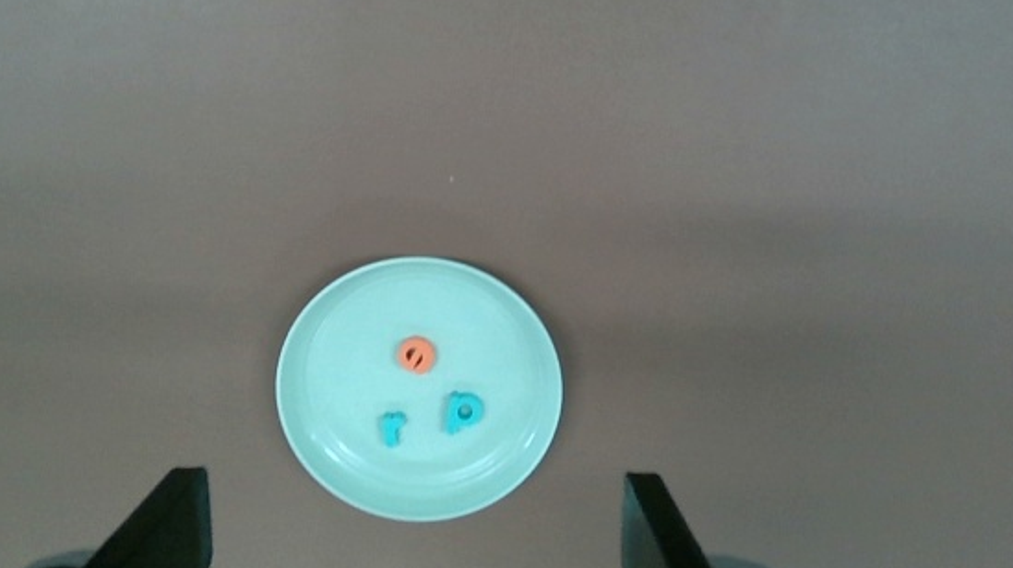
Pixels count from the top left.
Tell me the width of the blue plate in the real world. A rough figure will do.
=> 0.20 m.
I need the actual distance from the blue plus seen at (467, 410) to the blue plate seen at (430, 447), not the on-screen one. A rough figure will do.
=> 0.04 m.
Give me the depth of the blue plus seen at (467, 410). A rough figure will do.
=> 0.52 m.
